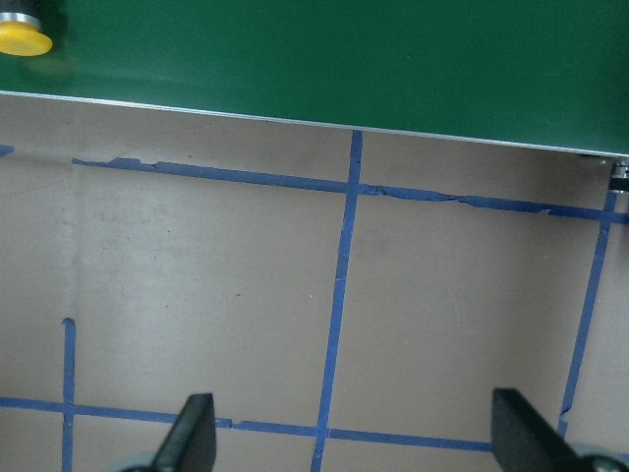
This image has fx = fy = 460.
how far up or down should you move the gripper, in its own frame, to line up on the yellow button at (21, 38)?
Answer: up by 6.8 in
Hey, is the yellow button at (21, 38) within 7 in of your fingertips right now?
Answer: no
